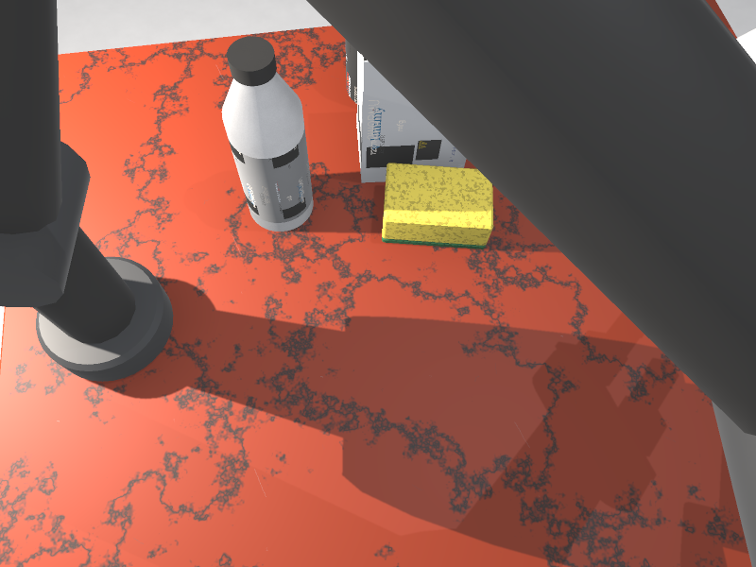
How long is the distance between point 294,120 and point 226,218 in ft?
0.480

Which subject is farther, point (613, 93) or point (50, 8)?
point (50, 8)

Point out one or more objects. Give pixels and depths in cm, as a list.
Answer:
- sponge [437, 206]: 50.1 cm

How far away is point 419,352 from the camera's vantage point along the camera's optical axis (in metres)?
0.487

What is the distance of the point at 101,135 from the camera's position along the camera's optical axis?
1.859 ft

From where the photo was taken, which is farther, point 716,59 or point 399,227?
point 399,227

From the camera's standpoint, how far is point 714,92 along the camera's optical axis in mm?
108

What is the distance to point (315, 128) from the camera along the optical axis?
0.579m

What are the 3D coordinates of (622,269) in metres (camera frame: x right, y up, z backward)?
(0.052, 0.003, -0.127)

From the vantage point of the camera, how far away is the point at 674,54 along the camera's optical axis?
10.6 cm

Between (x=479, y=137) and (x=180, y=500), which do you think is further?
(x=180, y=500)

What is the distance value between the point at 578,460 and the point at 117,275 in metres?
0.367

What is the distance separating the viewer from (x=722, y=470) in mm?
456

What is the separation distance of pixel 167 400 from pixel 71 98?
1.065 feet

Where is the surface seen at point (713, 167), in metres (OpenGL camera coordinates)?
(0.062, 0.021, -0.111)

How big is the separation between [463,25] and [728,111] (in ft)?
0.167

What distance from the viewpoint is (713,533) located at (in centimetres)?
43.7

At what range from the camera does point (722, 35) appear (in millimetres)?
111
